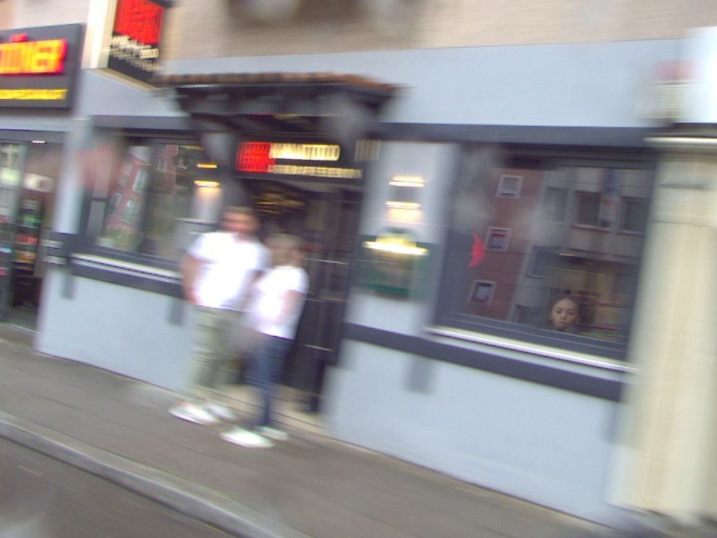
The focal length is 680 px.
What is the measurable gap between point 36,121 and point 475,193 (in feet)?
20.7

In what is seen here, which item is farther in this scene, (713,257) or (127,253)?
(127,253)

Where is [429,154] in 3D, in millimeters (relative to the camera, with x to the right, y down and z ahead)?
(604, -916, 5694)

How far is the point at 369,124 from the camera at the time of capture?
581 cm

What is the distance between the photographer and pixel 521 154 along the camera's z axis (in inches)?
208

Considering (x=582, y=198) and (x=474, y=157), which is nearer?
(x=474, y=157)

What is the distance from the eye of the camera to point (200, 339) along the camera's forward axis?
6033 millimetres

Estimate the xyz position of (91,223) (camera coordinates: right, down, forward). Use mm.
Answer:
(-3155, -514, 8407)

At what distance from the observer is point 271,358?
5551 millimetres

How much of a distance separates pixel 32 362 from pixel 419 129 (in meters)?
5.35

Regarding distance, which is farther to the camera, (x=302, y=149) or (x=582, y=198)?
(x=582, y=198)

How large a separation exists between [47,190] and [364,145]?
7.24 meters

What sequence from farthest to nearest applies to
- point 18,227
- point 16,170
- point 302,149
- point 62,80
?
point 16,170, point 18,227, point 62,80, point 302,149

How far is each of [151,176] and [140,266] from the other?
0.99 m

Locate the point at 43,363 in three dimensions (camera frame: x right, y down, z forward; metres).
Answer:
(-3.65, 1.07, 8.20)

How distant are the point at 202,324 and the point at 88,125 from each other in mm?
3698

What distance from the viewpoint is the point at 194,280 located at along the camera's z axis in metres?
6.13

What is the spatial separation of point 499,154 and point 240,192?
2906 millimetres

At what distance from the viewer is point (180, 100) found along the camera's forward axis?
658 cm

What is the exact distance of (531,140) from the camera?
16.9 feet

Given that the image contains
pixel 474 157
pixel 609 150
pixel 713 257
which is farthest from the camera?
pixel 474 157

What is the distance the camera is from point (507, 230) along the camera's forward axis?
432 inches

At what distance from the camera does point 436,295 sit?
5.45 metres
